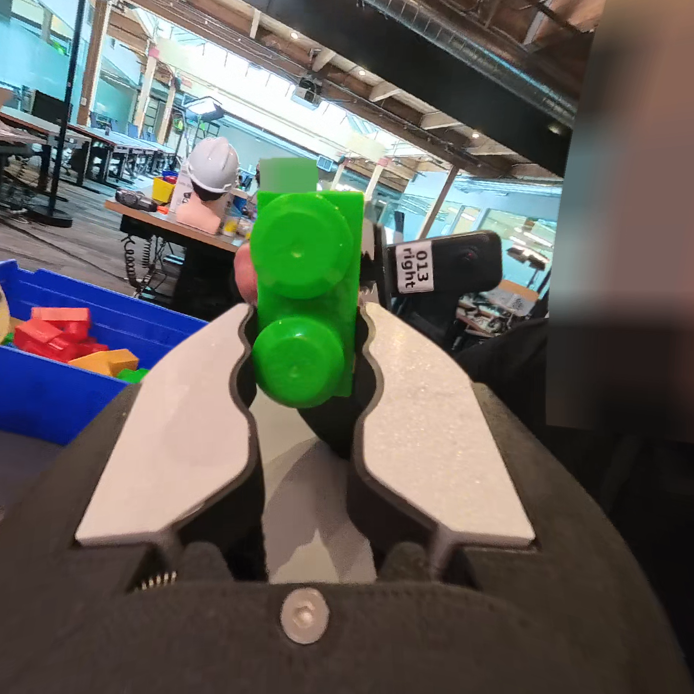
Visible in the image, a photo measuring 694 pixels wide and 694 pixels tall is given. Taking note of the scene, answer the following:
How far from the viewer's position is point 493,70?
11.991 ft

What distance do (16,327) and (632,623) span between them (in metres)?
0.565

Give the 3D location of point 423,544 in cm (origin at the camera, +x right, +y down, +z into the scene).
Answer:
(1.1, 3.2, 6.6)

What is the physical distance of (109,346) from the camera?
526mm

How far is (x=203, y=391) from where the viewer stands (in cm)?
8.6

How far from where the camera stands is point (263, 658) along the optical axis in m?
0.045

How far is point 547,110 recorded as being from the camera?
13.049 ft

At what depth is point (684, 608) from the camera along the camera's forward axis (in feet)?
0.968

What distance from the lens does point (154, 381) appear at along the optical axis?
0.088 meters

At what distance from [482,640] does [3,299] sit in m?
0.351

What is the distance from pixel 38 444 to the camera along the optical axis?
0.365 m

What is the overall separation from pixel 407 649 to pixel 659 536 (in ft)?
1.197

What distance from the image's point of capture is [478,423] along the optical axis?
0.085 metres

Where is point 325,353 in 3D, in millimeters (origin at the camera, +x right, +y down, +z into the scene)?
(-7, 2, 105)

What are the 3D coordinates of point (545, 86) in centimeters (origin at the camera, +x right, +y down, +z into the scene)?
(174.9, -237.1, 376.5)

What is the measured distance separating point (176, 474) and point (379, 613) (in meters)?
0.040
